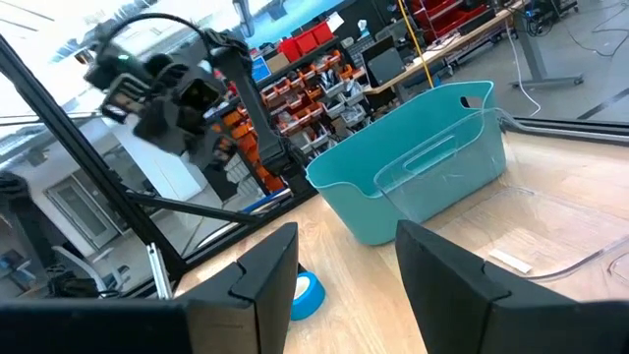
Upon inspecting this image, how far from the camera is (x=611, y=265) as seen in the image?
0.829ft

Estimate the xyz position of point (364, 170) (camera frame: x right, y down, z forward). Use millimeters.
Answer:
(87, -16, 573)

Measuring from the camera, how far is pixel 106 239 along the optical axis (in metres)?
4.43

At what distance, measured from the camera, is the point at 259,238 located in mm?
718

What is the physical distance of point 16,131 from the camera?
151.13 inches

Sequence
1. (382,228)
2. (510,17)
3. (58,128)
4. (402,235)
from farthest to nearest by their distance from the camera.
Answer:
(510,17) > (58,128) > (382,228) > (402,235)

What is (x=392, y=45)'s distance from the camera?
2316mm

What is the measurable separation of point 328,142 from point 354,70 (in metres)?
0.64

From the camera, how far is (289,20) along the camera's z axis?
3963 mm

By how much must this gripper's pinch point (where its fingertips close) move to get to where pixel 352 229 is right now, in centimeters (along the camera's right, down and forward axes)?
(4.1, 5.2, 33.8)

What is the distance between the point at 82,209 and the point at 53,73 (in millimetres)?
1803

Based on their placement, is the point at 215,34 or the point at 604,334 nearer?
the point at 604,334

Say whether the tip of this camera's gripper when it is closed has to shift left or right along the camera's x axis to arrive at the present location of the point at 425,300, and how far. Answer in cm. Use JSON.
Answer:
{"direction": "right", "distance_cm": 1.8}

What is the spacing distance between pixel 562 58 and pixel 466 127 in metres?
3.84

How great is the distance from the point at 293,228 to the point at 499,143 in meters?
0.41

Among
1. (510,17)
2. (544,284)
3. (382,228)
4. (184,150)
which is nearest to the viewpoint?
(544,284)

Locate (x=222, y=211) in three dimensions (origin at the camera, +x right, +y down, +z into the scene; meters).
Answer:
(-0.221, 0.076, 0.754)

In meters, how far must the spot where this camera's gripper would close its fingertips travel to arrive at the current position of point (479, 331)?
0.05

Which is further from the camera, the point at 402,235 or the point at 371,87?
the point at 371,87

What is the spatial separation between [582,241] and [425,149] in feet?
0.58

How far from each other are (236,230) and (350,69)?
1970mm

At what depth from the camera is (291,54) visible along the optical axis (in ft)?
8.27

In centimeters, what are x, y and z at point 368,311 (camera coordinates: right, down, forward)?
(5.8, 14.6, 35.2)

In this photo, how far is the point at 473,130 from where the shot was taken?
15.82 inches

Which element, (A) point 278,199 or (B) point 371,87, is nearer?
(A) point 278,199

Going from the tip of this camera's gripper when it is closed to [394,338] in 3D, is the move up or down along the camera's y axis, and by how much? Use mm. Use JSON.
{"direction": "down", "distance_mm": 133}

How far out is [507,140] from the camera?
50.7 centimetres
